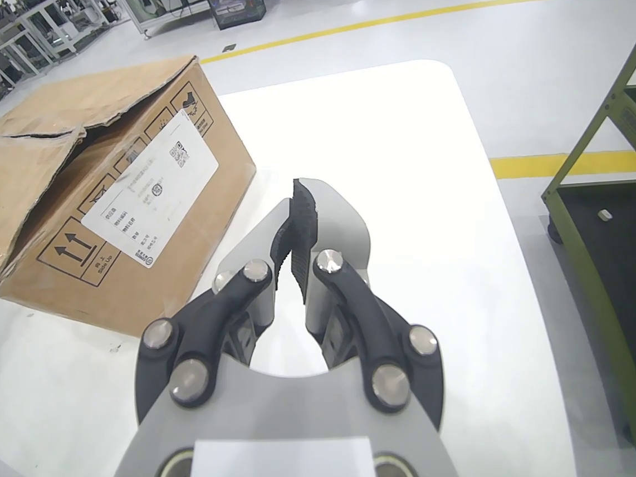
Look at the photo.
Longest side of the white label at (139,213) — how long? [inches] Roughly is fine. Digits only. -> 5
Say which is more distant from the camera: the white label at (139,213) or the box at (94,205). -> white label
